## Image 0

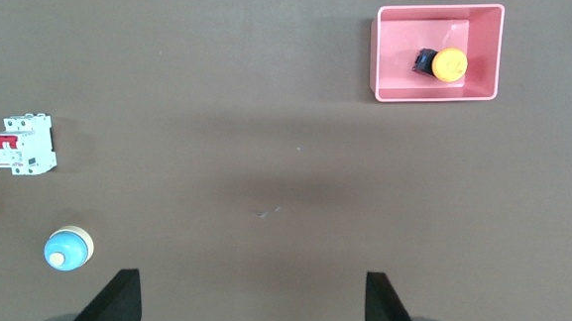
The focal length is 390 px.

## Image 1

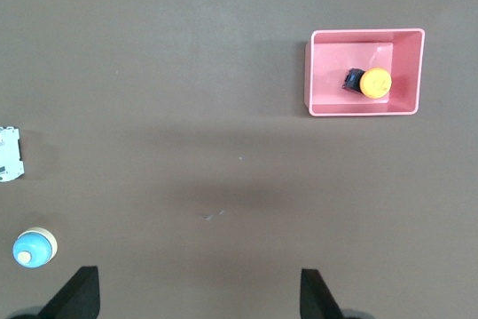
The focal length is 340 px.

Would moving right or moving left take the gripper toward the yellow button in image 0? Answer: right
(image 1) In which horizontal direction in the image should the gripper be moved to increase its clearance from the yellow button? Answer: left
